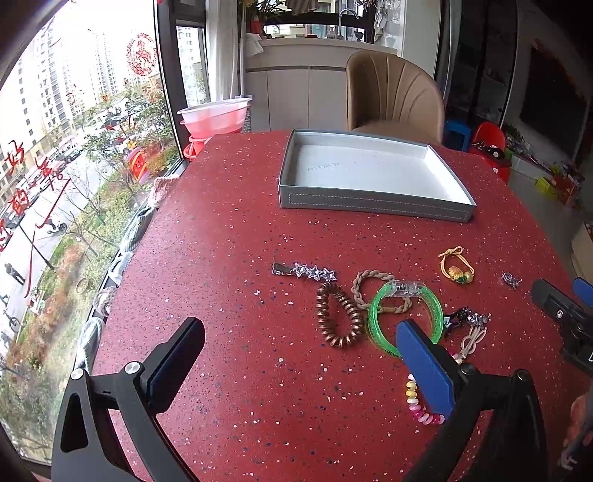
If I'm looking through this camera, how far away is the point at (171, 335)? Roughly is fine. 18 cm
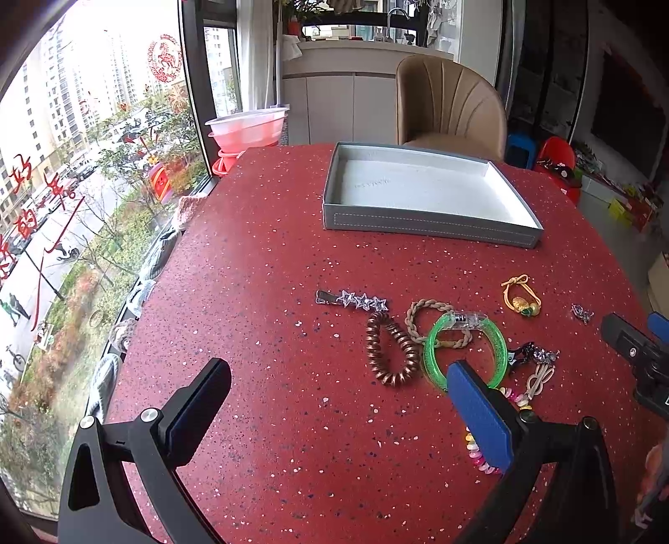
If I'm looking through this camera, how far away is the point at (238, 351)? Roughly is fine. 20 cm
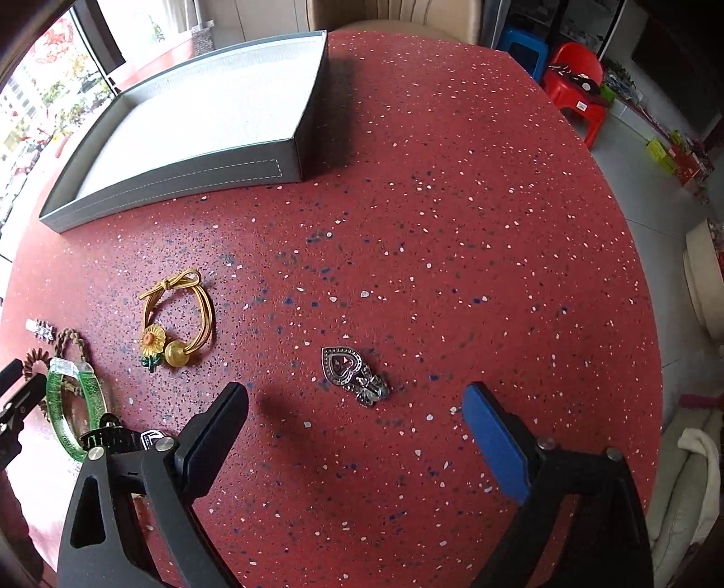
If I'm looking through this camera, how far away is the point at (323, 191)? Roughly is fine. 15 cm
